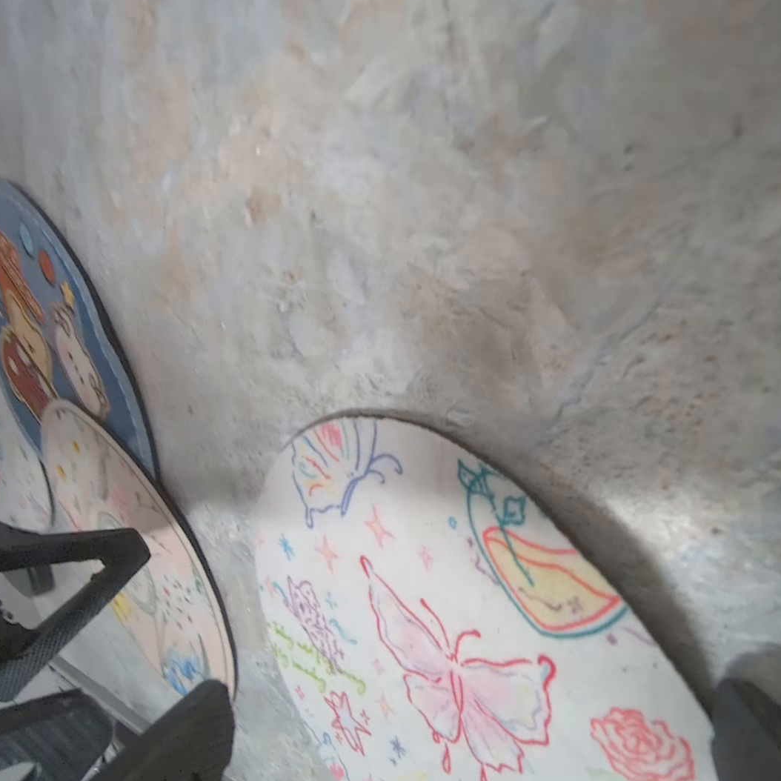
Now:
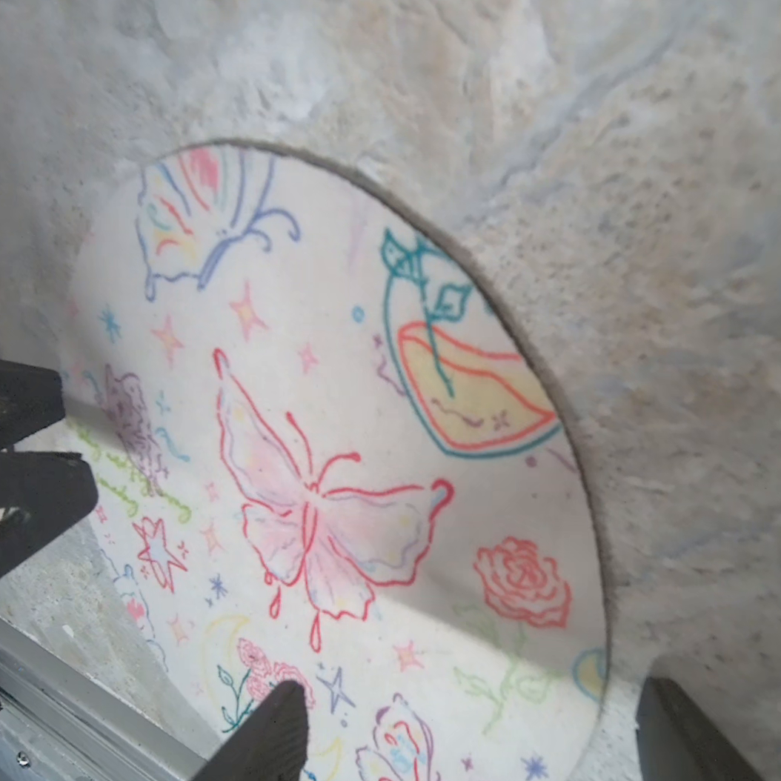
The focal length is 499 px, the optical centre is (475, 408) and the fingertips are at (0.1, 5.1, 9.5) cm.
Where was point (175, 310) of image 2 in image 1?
[328, 532]
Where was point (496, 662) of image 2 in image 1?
out of view
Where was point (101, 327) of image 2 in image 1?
[280, 550]
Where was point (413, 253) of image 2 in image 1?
[479, 475]
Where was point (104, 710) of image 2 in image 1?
out of view
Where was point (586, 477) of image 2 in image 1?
[679, 643]
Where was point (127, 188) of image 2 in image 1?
[283, 454]
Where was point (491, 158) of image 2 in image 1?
[545, 399]
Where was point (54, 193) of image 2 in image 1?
[244, 463]
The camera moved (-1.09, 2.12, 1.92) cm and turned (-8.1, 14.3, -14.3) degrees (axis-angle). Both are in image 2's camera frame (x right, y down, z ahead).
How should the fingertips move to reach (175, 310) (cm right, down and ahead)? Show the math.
Same point in image 1: (328, 532)
Lens distortion: small, but non-square pixels can throw off triangulation
Estimated depth: about 12.0 cm
Right of the camera: about -7.2 cm
Down from the camera: about -2.2 cm
Offset = (right, down, depth) - fingertips = (-7.2, -2.2, 12.0) - (0.1, 5.1, 9.5) = (-7.3, -7.3, 2.5) cm
Between the fingers? no
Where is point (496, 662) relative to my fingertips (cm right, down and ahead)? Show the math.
Same point in image 1: out of view, so can't triangulate
Estimated depth: about 11.0 cm
Right of the camera: about 0.5 cm
Down from the camera: about 5.2 cm
Offset = (right, down, depth) - fingertips = (0.5, 5.2, 11.0) - (0.1, 5.1, 9.5) = (0.4, 0.1, 1.5) cm
Between the fingers? maybe
